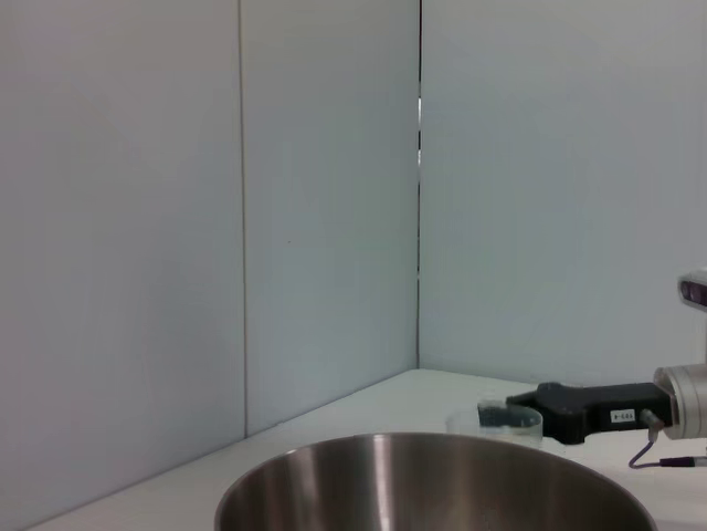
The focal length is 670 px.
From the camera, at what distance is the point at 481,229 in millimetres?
986

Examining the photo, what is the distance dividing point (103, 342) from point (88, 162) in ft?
0.486

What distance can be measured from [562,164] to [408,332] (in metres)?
0.327

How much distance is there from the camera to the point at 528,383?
95.9 centimetres

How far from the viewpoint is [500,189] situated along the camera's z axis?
0.966 metres

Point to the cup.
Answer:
(494, 423)

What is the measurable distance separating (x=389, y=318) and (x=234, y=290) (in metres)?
0.333

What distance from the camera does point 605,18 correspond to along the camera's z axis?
2.877ft

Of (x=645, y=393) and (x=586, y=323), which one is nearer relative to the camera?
(x=645, y=393)

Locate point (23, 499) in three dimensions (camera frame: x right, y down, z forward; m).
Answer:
(-0.242, 0.174, 0.510)

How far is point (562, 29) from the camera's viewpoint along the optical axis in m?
0.906

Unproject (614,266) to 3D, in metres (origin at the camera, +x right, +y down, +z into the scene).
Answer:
(0.353, -0.003, 0.891)

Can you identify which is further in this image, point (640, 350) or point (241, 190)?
point (640, 350)

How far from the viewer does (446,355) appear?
1026mm

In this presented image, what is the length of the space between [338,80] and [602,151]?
0.358 meters

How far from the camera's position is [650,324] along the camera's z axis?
87.3cm

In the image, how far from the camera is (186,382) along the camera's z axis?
0.641m

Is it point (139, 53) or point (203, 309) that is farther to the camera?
point (203, 309)
